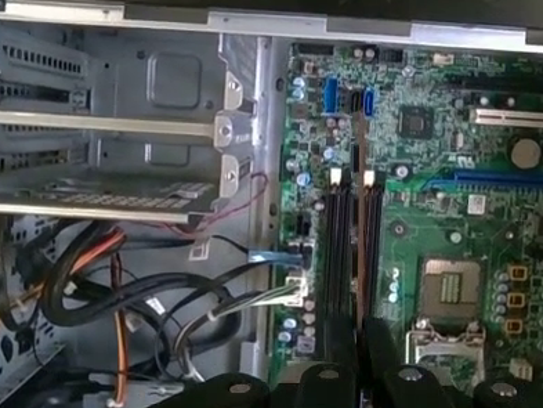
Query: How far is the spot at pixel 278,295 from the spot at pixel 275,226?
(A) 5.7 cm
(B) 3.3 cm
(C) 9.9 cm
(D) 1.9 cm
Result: A
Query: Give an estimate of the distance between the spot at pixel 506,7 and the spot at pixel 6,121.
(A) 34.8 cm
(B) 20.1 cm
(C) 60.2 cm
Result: B
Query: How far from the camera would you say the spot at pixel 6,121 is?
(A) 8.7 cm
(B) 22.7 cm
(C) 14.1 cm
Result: B
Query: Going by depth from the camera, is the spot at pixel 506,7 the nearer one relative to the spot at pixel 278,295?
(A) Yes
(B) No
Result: A
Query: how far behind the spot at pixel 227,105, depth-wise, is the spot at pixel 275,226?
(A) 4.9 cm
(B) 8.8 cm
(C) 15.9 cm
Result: C
